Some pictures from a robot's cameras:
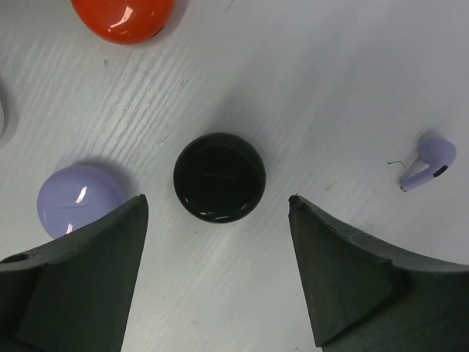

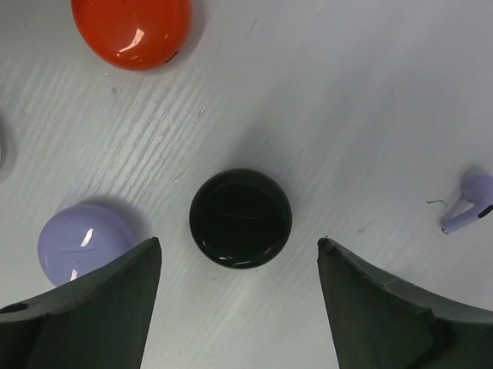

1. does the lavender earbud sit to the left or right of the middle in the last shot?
right
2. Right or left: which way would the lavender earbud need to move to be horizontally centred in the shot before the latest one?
left
